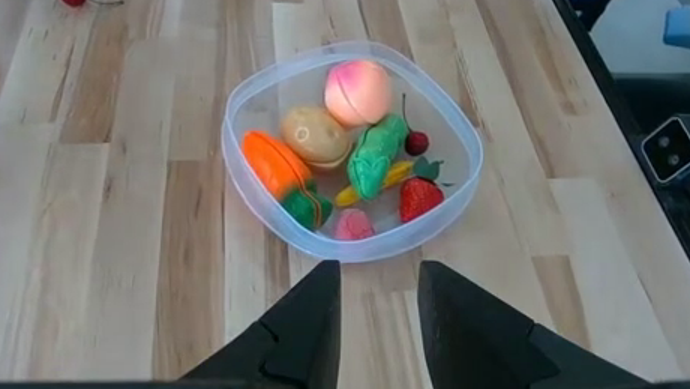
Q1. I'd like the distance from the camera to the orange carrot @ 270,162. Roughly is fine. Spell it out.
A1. Three hundred thirty-seven millimetres.

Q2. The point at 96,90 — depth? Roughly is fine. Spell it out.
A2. Four hundred seven millimetres.

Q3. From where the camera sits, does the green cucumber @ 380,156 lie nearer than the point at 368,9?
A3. Yes.

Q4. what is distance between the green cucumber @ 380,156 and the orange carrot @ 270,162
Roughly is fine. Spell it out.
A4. Seventy-seven millimetres.

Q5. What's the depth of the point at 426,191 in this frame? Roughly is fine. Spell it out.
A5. Three hundred fifty-two millimetres.

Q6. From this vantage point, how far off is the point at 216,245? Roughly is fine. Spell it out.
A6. Three hundred forty-four millimetres.

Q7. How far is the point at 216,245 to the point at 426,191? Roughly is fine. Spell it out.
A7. One hundred fifty-five millimetres.

